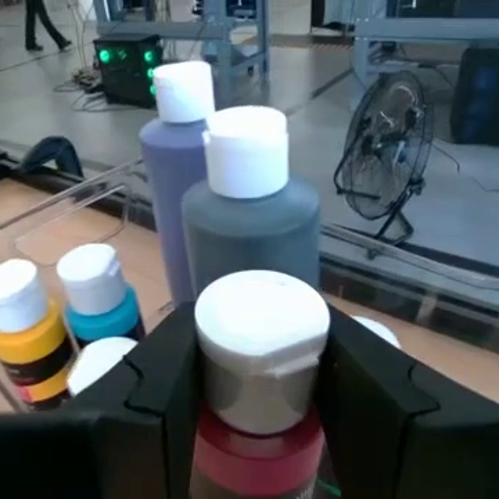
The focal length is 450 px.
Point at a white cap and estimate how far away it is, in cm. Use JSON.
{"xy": [7, 286], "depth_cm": 19.1}
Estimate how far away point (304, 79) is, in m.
3.56
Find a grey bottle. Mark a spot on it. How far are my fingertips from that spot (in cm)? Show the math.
Where the fingertips would meet: at (260, 322), depth ≈ 10.9 cm
Grey bottle: at (251, 209), depth ≈ 14.4 cm
Ahead = object depth − fingertip depth = 14.4 − 10.9 = 3.5 cm
Right of the fingertips ≈ 0.0 cm
Down from the fingertips ≈ -3.0 cm
Total distance = √(ahead² + right² + down²) = √(3.5² + 0.0² + (-3.0)²) = 4.6 cm
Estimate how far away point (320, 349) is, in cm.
8.8
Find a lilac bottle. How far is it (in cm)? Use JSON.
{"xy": [171, 136], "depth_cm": 21.0}
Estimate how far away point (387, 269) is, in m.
0.30
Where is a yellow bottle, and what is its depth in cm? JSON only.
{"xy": [29, 338], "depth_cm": 19.8}
